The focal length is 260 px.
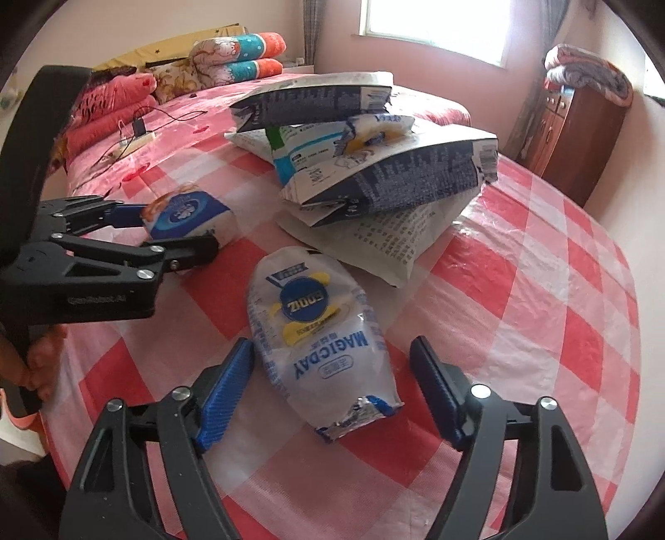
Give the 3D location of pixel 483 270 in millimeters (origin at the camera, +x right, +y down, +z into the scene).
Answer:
(104, -3, 157)

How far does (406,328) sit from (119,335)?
0.582 ft

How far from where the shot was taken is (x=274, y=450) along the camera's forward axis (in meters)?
0.092

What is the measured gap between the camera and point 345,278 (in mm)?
124

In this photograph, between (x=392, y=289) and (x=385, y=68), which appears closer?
(x=392, y=289)

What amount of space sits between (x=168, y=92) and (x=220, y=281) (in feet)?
6.301

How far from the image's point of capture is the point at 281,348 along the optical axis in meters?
0.107

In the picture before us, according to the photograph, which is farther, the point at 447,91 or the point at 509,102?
the point at 447,91

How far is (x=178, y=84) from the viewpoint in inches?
45.73

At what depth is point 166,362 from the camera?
0.369 ft

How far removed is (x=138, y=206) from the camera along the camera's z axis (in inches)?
5.96

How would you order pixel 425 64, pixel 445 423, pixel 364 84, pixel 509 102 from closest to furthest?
1. pixel 445 423
2. pixel 364 84
3. pixel 509 102
4. pixel 425 64

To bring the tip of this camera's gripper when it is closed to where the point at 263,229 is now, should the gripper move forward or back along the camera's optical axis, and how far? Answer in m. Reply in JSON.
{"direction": "forward", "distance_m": 0.046}

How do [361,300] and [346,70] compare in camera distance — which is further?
[346,70]

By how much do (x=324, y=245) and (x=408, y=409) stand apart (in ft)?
0.331

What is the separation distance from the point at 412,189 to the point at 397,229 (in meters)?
0.025

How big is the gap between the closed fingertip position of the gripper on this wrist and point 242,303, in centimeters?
5.8

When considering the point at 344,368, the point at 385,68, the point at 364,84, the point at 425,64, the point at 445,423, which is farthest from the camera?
the point at 385,68

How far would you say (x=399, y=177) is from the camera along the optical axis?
0.427 feet

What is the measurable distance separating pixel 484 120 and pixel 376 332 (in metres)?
2.528

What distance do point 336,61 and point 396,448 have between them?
3107 mm

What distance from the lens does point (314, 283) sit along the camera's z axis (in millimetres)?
121

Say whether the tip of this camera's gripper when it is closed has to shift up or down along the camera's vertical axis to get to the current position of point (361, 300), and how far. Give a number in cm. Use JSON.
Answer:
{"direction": "up", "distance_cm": 2.4}

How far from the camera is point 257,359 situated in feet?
0.388

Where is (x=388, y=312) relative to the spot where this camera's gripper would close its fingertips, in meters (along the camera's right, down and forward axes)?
(0.028, -0.016, 0.008)

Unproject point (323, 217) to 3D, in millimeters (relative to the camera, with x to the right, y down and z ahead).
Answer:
(-6, -32, 141)

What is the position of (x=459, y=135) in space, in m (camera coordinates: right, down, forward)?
(0.077, -0.086, 0.127)
